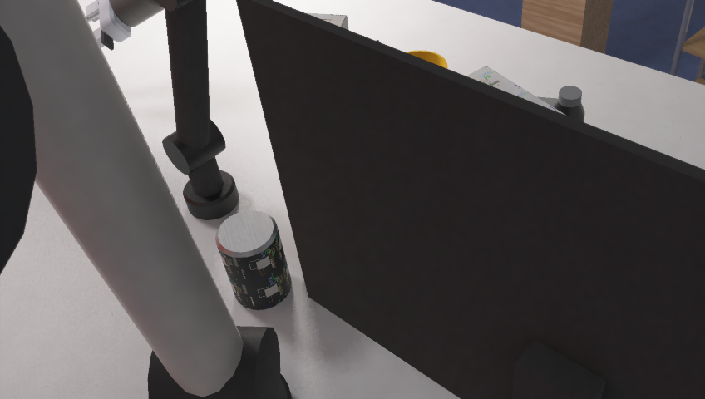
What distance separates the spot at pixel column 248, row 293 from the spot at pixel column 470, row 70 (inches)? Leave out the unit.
22.2

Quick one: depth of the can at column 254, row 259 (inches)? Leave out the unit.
33.7

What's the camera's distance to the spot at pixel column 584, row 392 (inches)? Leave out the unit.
19.6

